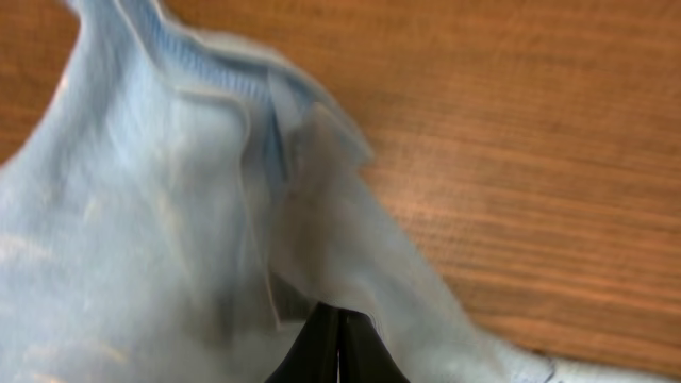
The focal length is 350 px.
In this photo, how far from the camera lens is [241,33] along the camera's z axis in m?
0.119

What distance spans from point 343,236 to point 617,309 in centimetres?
9.8

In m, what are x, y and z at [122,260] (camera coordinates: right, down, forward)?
(-0.072, 0.022, 0.113)

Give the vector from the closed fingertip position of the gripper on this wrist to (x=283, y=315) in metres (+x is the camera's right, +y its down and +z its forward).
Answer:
(-0.019, 0.008, 0.020)

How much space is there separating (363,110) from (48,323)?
12.5 cm

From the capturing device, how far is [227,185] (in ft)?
0.379

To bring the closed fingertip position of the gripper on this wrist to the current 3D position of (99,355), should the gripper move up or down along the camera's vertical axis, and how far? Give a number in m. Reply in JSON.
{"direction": "down", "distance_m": 0.020}

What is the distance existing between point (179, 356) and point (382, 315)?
69mm

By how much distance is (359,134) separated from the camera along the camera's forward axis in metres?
0.119

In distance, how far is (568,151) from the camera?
121 mm

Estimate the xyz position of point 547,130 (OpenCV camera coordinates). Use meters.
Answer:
(0.073, -0.022, 0.121)

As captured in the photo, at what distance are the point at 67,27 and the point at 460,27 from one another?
0.136m

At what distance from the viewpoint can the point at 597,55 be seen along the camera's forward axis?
0.124 m

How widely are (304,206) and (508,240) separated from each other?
7.1 centimetres

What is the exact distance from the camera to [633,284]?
0.391 feet

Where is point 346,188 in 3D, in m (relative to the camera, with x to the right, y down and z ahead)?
(0.001, -0.001, 0.117)

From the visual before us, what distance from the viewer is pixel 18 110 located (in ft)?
0.377

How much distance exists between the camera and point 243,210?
0.380 feet

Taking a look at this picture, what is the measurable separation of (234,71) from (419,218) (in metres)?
0.080

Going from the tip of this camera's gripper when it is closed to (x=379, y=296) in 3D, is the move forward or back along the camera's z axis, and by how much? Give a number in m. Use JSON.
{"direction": "forward", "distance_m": 0.020}

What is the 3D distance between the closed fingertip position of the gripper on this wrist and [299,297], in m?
0.024

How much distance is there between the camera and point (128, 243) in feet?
0.373
